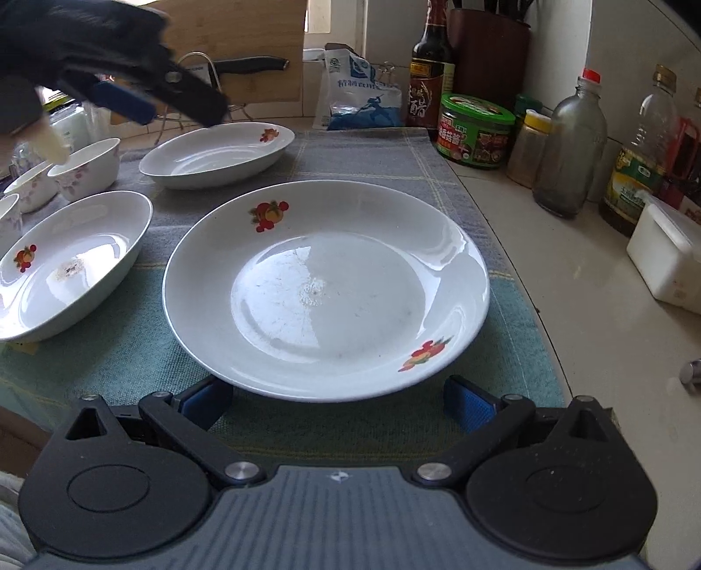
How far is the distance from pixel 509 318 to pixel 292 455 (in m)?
0.15

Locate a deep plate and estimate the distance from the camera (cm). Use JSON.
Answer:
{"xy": [65, 271], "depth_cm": 20.3}

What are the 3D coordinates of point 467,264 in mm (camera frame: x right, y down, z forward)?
(73, -21, 176)

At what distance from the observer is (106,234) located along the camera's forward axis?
23.3cm

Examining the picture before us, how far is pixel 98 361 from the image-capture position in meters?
0.15

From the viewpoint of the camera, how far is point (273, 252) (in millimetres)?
218

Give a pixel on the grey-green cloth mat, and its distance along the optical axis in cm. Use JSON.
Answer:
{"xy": [395, 148], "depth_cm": 39.2}

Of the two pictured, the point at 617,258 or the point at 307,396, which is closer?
the point at 307,396

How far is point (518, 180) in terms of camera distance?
0.35 metres

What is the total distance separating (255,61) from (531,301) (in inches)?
18.67

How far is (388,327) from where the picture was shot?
6.79 inches

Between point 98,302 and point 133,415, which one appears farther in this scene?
point 98,302

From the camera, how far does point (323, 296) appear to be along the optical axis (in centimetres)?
18.8

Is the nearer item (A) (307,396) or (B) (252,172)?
(A) (307,396)

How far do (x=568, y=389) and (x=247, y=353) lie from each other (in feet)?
0.58

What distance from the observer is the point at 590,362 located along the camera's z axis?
16.0 cm

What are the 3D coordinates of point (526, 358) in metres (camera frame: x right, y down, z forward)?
(0.106, 0.033, 0.160)

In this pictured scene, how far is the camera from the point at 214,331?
159 mm

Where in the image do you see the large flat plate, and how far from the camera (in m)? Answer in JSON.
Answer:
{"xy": [326, 289], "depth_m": 0.192}

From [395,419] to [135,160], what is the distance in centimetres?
49.5
